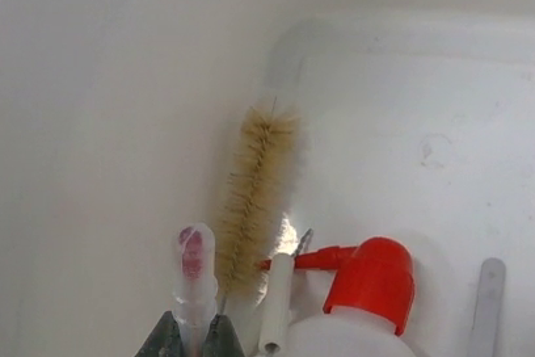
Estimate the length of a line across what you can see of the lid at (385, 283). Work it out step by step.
True size: about 3.2 cm
Edge pixels: (339, 270), (413, 292)
Size in the image = sqrt((413 - 339)^2 + (292 - 270)^2) = 77 px
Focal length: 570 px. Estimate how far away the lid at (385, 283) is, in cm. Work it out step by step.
Depth = focal length * true size / size in the image = 570 * 3.2 / 77 = 23.7 cm
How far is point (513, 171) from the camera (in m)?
0.256
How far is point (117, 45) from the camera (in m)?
0.168
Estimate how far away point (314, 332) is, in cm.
21.8
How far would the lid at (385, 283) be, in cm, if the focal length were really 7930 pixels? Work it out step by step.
Depth = focal length * true size / size in the image = 7930 * 3.2 / 77 = 329.6 cm
